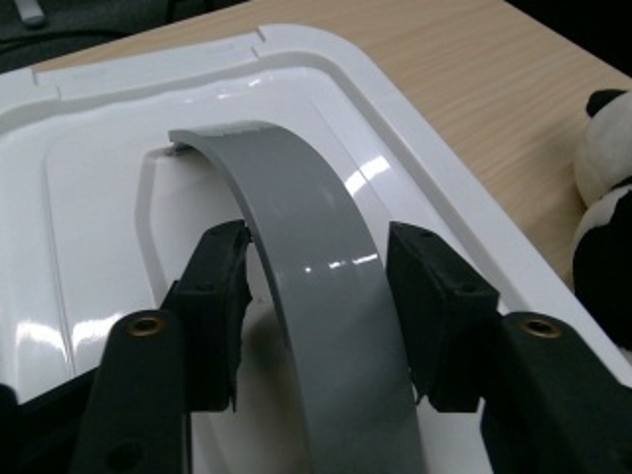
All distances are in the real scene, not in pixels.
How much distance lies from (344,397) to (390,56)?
15.56 inches

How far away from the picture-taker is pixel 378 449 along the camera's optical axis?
0.082 metres

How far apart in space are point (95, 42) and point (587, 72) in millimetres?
1440

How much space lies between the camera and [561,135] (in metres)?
0.380

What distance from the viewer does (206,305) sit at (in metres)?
0.073

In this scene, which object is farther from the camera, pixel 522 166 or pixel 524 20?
pixel 524 20

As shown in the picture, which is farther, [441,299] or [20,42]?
[20,42]

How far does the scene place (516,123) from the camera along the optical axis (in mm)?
382

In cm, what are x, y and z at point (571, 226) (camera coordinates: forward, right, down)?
(32.5, 18.5, -0.8)

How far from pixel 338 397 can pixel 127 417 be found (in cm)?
4.7

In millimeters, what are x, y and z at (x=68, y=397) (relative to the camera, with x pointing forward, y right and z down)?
(62, -38, 25)

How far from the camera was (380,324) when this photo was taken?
0.095 meters

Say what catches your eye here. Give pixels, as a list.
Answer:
- grey curved handle (318,245)

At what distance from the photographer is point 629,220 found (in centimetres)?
19.5

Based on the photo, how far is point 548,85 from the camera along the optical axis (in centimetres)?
41.8

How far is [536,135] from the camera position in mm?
377

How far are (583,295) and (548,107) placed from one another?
0.226 metres

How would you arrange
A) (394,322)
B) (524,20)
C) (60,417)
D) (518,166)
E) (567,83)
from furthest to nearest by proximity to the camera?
(524,20), (567,83), (518,166), (394,322), (60,417)
